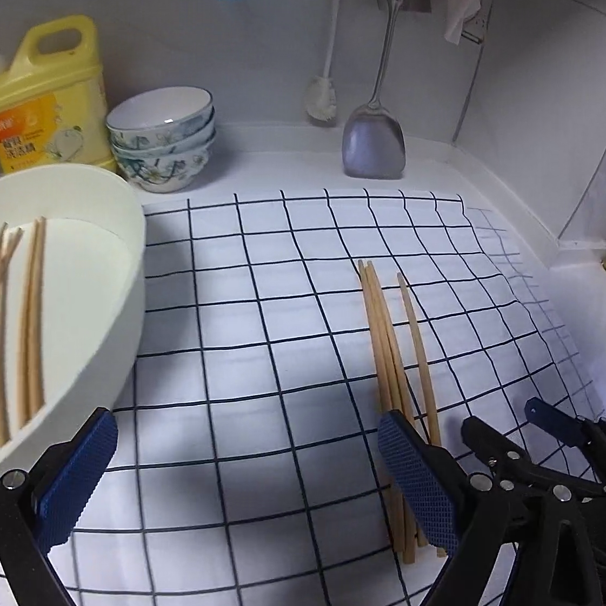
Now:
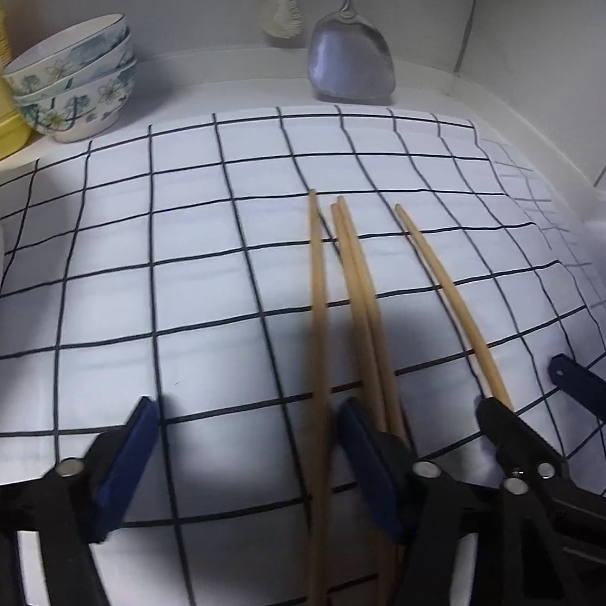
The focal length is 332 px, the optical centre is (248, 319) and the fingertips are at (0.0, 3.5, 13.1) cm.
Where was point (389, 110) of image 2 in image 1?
[400, 190]
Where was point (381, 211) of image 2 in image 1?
[395, 271]
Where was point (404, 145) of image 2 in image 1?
[410, 219]
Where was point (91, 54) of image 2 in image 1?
[191, 128]
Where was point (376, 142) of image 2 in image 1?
[392, 218]
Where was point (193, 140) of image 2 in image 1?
[269, 211]
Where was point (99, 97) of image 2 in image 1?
[192, 163]
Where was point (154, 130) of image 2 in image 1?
[239, 199]
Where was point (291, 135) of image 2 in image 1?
[335, 212]
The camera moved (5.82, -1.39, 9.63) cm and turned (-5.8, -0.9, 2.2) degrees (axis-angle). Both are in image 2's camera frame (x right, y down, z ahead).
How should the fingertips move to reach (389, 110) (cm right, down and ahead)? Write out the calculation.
In image 1: (400, 190)
Lens distortion: too large to triangulate
Depth ≈ 21.3 cm
Right of the camera ≈ 11.5 cm
Down from the camera ≈ -17.0 cm
Offset = (right, down, depth) − fingertips = (11.5, -17.0, 21.3) − (0.0, 3.5, 13.1) = (11.5, -20.5, 8.2) cm
Between the fingers? no
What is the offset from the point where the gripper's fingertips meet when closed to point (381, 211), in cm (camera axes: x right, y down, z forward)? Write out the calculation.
In image 1: (395, 271)
Lens distortion: too large to triangulate
Depth ≈ 18.1 cm
Right of the camera ≈ 8.0 cm
Down from the camera ≈ -6.5 cm
Offset = (right, down, depth) − fingertips = (8.0, -6.5, 18.1) − (0.0, 3.5, 13.1) = (8.0, -10.0, 5.0) cm
Between the fingers? no
